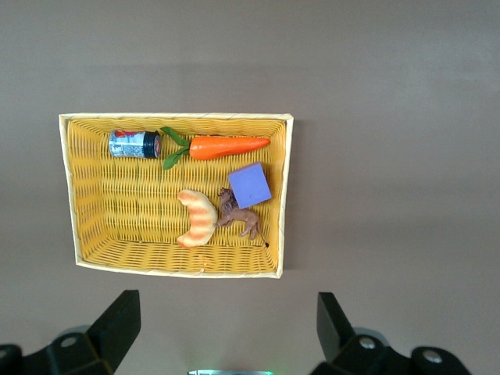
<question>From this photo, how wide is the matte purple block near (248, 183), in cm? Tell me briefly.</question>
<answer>The width of the matte purple block near (248, 183) is 5.9cm.</answer>
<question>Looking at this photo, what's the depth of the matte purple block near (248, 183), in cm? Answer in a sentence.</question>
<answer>The distance from the camera to the matte purple block near (248, 183) is 51.7cm.</answer>
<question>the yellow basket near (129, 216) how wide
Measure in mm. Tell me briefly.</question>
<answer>The breadth of the yellow basket near (129, 216) is about 386mm.</answer>
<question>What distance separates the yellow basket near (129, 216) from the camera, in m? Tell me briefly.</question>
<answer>The depth of the yellow basket near (129, 216) is 0.602m.</answer>
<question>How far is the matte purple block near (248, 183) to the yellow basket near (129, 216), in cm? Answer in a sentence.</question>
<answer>As the crow flies, the matte purple block near (248, 183) to the yellow basket near (129, 216) is 26.2cm.</answer>
